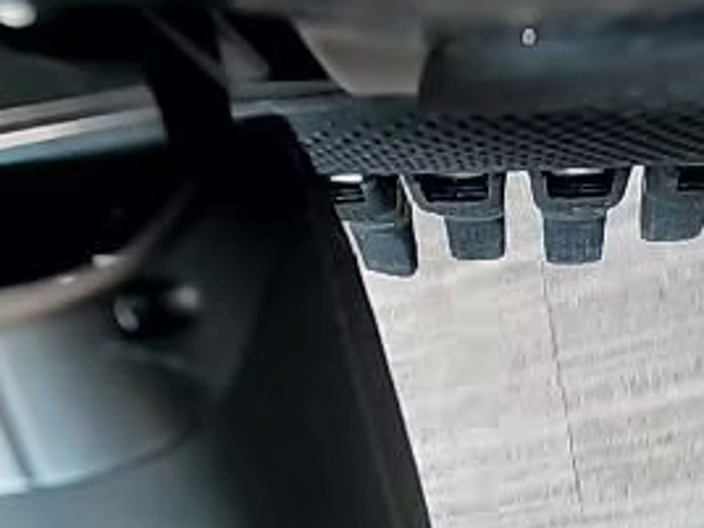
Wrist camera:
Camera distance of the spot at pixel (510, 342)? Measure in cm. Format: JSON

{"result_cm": 67.8}

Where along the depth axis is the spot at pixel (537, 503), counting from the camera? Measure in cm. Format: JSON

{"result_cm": 62.5}

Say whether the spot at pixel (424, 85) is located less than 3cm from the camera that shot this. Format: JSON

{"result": false}

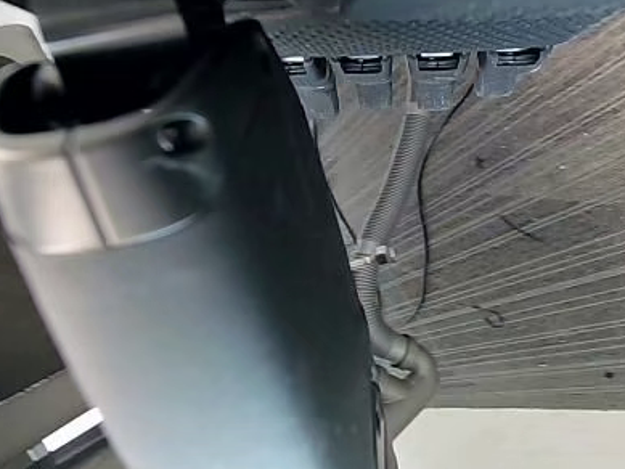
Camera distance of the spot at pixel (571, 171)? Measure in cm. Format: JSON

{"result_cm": 70.8}

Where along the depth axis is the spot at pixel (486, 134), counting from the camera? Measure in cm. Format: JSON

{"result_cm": 80.5}

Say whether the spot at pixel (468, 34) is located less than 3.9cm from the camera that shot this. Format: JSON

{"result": false}

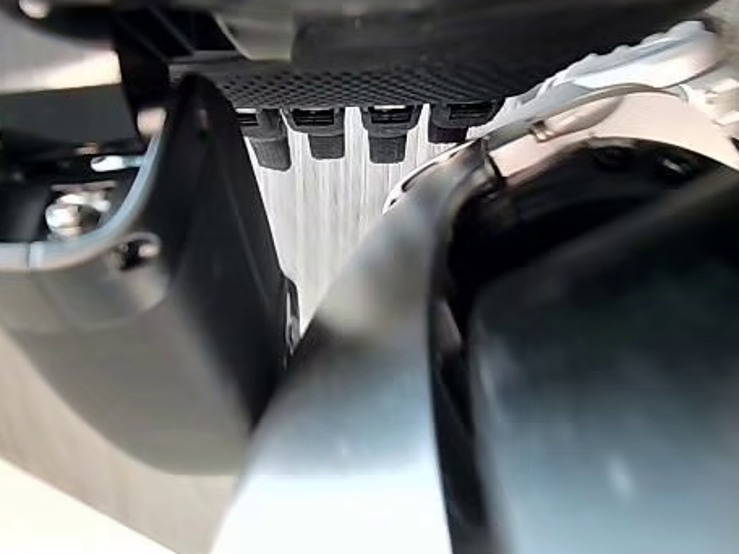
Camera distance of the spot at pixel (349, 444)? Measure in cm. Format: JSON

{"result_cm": 6.8}

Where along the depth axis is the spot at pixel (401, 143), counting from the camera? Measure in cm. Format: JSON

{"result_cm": 13.1}

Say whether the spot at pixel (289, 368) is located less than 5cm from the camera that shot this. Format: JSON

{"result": false}

